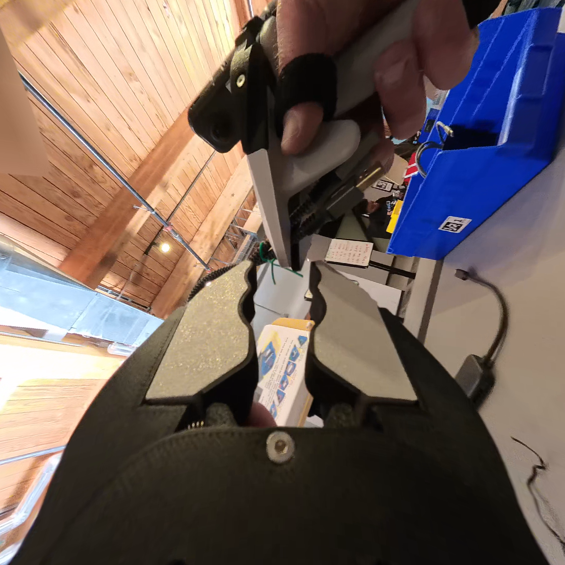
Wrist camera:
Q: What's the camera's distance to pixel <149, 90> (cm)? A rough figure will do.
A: 242 cm.
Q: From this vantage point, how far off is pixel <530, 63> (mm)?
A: 255 mm.
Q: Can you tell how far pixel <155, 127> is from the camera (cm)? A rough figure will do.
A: 260 cm.
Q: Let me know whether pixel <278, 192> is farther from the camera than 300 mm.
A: No.
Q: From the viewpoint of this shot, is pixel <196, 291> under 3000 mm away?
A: Yes.
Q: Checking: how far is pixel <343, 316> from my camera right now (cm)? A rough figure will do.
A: 9 cm.
